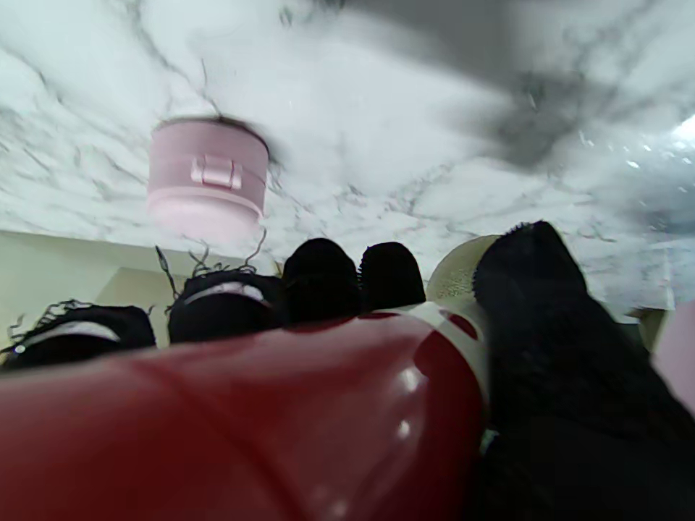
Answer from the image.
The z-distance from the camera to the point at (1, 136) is 211 millimeters.
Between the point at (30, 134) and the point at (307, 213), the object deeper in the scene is the point at (307, 213).
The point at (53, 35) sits 138 millimeters from the camera.
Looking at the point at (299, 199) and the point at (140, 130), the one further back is the point at (299, 199).
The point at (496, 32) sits 142 millimeters from the camera.
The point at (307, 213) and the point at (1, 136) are 212 millimeters apart.
